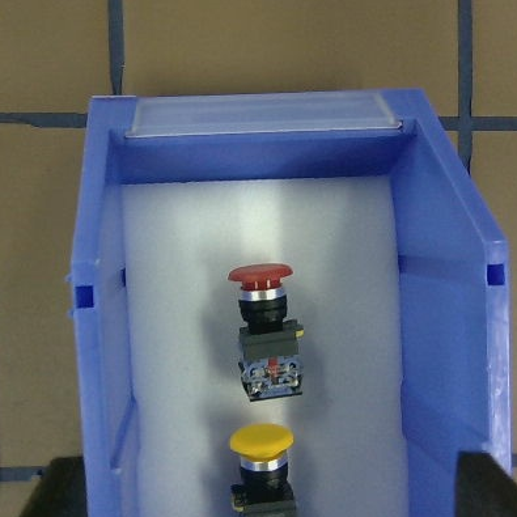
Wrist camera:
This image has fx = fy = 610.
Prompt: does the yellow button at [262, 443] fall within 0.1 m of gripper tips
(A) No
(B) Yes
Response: A

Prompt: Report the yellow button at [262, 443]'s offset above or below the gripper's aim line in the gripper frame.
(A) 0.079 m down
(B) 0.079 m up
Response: A

